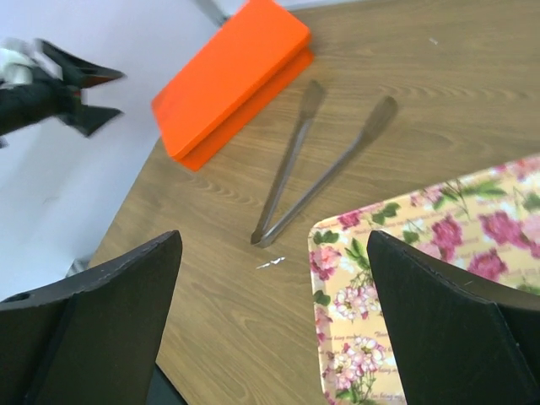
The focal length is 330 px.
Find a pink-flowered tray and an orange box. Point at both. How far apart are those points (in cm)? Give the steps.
Pink-flowered tray: pixel (475, 221), depth ≈ 33.7 cm
Orange box: pixel (259, 51), depth ≈ 57.2 cm
Difference in the image plane ≈ 36.8 cm
Depth difference = 57.2 − 33.7 = 23.5 cm
Total distance = √(difference in the image plane² + depth difference²) = √(36.8² + 23.5²) = 43.7 cm
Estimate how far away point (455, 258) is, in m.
0.335
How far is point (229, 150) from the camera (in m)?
0.628
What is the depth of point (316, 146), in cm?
50.6
